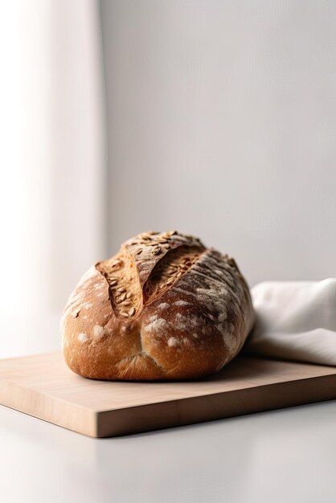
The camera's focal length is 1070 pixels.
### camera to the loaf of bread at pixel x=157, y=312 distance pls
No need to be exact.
Close to 1.11 metres.

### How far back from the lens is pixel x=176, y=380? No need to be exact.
Approximately 1.11 metres.

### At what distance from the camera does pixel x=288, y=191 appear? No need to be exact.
Somewhere near 1.47 metres.

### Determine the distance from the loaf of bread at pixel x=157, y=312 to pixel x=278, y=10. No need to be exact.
~0.56 metres

